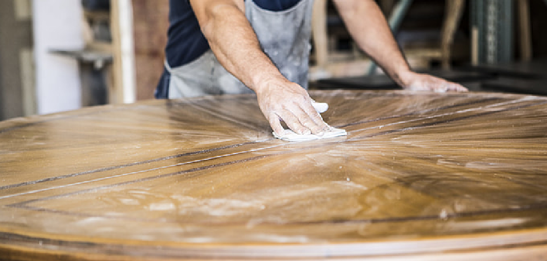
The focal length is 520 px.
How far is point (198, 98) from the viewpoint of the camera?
5.67ft

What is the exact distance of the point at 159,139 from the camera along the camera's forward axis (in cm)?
112

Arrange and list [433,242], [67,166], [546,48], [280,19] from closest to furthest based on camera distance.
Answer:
[433,242] → [67,166] → [280,19] → [546,48]

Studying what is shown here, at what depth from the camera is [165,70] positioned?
6.74 ft

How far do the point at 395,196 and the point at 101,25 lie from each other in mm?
4090

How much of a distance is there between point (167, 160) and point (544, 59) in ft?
12.8

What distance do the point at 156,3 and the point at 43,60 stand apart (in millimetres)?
1361

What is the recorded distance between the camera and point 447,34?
4637 mm

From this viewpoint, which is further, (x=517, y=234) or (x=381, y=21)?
(x=381, y=21)

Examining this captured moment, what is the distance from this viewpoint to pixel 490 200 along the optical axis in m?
0.63

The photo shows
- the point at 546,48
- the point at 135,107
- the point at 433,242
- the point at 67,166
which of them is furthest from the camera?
the point at 546,48

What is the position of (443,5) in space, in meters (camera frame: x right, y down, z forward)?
(2.00, -1.47, 6.11)

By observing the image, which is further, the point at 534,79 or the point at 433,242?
the point at 534,79

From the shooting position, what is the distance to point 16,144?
1.12 m

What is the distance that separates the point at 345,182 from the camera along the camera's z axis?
733 mm

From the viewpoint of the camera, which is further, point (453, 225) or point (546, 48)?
point (546, 48)

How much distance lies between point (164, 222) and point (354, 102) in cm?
104

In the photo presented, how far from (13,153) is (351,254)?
790 mm

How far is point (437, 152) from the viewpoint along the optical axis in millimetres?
911

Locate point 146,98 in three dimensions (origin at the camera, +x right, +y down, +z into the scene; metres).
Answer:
(-0.75, -0.19, 3.05)

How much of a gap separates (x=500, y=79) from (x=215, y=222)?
8.33ft

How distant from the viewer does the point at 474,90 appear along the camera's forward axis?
2.34 meters

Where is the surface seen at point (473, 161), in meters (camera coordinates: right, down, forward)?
(0.32, 0.05, 0.84)
